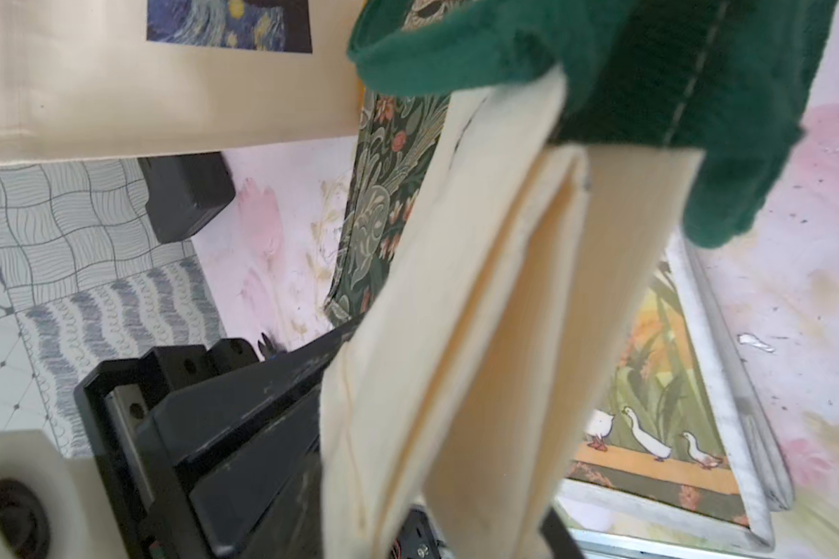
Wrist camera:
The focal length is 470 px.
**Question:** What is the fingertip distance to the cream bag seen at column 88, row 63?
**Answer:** 10.7 inches.

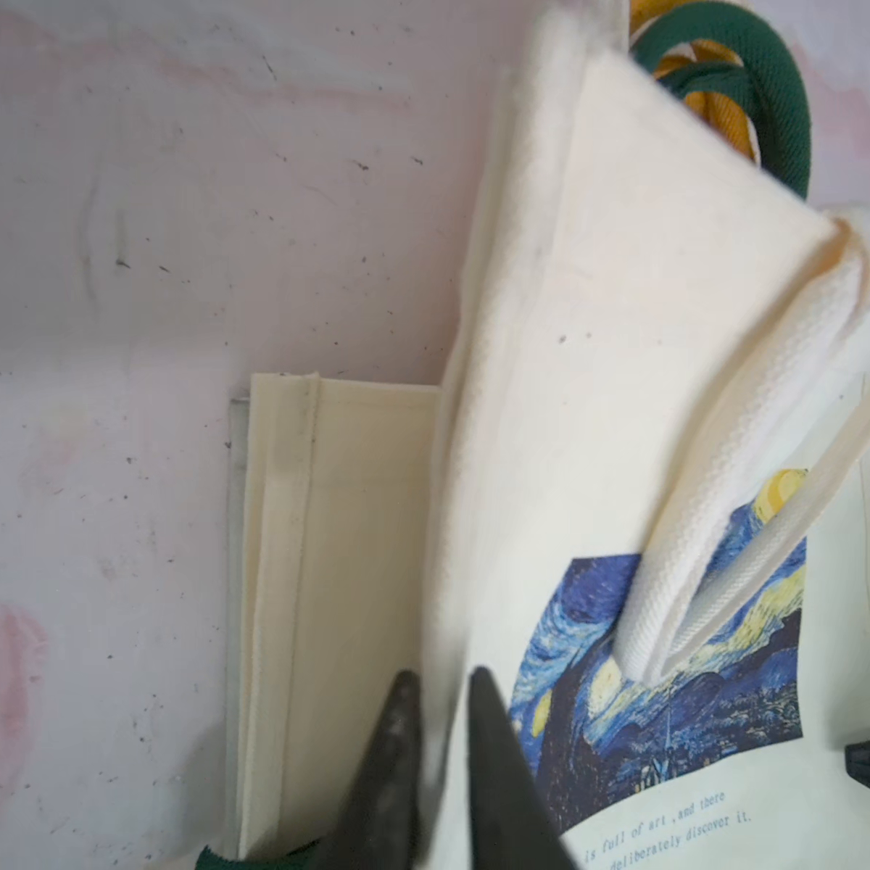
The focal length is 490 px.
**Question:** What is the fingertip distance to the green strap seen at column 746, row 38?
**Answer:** 9.6 inches.

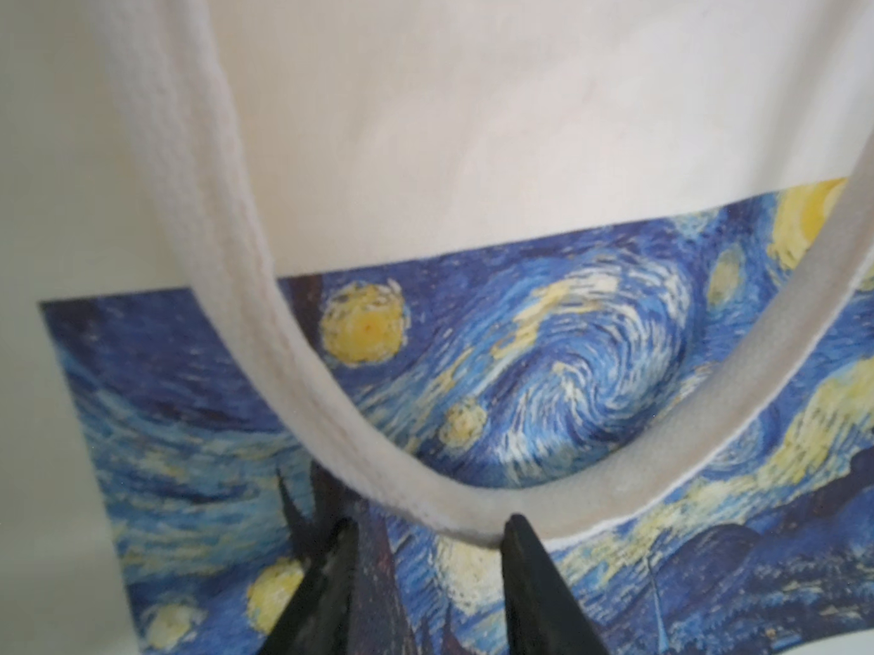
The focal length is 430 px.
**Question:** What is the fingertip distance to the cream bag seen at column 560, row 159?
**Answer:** 3.4 inches.

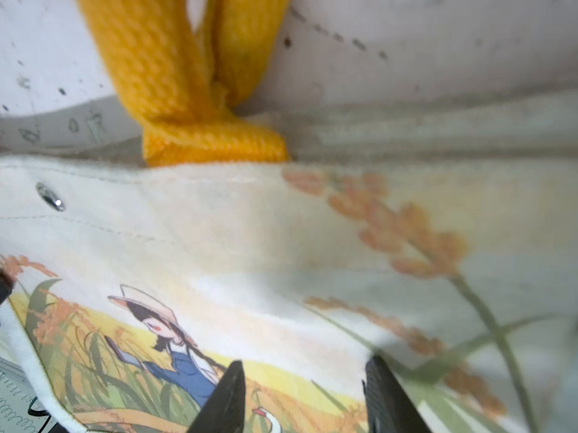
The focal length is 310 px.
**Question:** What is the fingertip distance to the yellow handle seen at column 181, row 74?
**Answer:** 3.4 inches.

